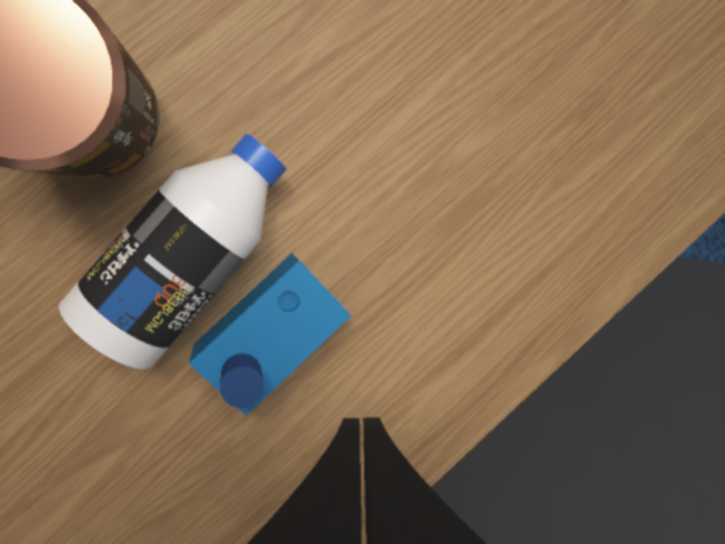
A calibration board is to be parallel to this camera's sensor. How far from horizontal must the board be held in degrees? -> About 16°.
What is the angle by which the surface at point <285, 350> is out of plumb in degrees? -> About 90°.
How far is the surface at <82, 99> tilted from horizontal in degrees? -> About 0°.
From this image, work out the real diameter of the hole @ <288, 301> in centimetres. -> About 1.3 cm.
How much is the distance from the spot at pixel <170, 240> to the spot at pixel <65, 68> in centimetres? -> About 9.2 cm.
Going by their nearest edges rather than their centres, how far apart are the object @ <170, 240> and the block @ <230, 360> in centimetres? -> About 1.3 cm.
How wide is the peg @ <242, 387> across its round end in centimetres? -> About 2.3 cm.
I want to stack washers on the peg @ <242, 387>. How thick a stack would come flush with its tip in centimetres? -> About 2.4 cm.
